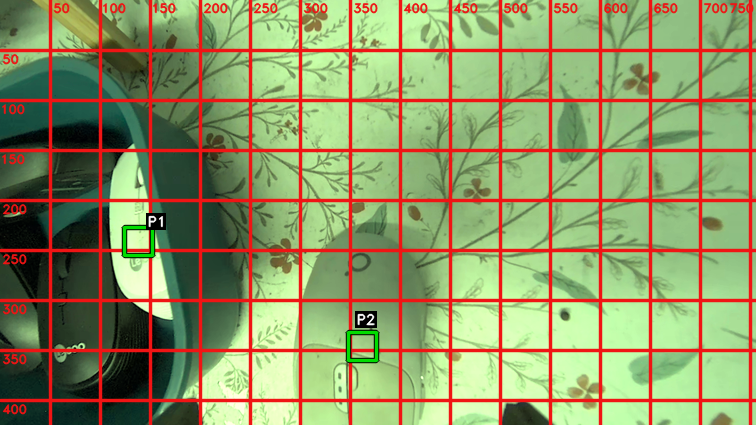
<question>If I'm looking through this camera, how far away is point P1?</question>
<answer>178 millimetres</answer>
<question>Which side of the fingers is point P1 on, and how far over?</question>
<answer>left: 114 millimetres</answer>
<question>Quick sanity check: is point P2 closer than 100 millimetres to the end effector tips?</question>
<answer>yes</answer>
